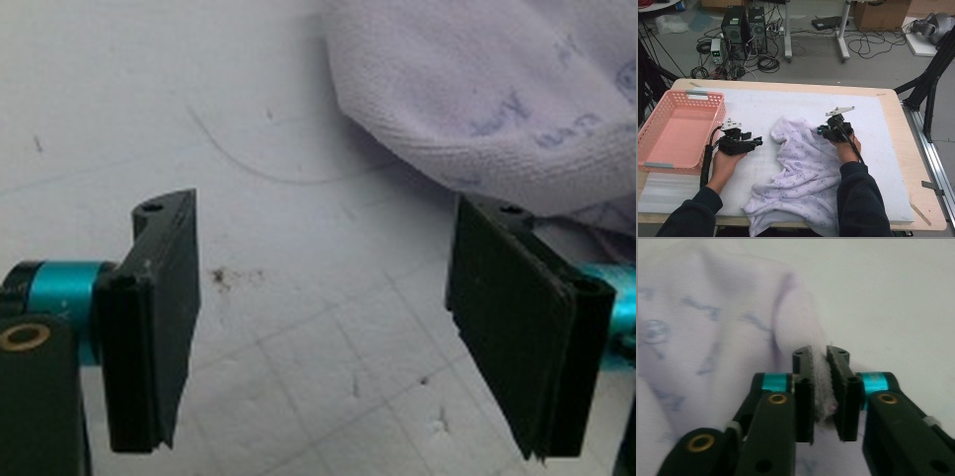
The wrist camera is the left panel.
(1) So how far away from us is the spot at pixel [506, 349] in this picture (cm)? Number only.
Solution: 8.5
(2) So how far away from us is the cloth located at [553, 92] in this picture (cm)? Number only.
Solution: 19.2
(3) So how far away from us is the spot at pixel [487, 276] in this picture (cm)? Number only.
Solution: 9.1
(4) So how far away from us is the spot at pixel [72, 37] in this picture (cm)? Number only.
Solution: 16.2
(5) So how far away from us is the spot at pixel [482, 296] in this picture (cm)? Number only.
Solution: 9.3
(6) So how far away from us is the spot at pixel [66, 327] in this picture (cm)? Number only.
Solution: 6.7
